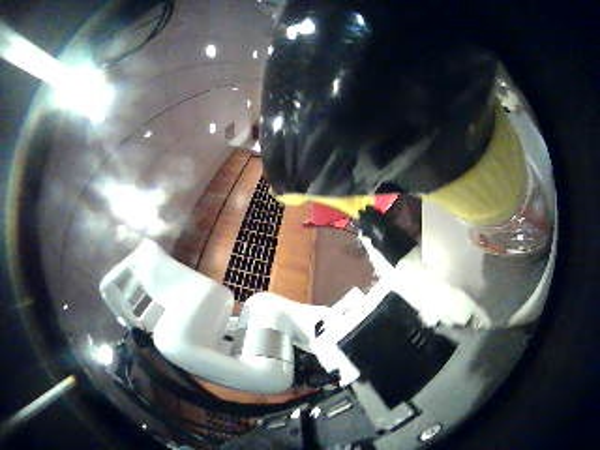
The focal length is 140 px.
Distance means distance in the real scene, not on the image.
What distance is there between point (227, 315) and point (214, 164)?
3.981 metres

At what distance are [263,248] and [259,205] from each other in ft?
3.460

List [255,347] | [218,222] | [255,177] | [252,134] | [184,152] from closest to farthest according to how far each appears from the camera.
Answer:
[255,347], [184,152], [218,222], [255,177], [252,134]

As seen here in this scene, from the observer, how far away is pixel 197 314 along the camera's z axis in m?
0.137

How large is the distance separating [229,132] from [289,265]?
12.162 feet

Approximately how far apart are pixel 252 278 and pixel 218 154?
3.128m

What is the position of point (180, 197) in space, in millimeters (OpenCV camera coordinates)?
(-2406, -482, 2366)

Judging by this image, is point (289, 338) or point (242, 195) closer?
point (289, 338)

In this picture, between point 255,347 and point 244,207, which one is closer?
point 255,347

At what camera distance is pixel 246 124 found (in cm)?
385.7

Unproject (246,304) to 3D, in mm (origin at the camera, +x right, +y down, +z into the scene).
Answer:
(-96, 152, 229)

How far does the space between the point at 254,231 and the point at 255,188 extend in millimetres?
1179

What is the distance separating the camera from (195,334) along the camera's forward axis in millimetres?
116

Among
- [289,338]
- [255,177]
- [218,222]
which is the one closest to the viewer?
[289,338]

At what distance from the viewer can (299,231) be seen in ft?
10.490

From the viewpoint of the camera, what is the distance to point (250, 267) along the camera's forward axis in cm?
268.6

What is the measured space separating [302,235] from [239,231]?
4.558 feet

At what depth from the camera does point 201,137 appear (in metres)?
2.320

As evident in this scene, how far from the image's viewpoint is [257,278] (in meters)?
2.621

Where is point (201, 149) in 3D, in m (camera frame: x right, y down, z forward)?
(-2.081, -1.545, 2.468)

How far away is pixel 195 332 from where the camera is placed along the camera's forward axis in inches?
4.63

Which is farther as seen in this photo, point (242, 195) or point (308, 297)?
point (242, 195)

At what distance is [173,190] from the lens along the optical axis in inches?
82.32
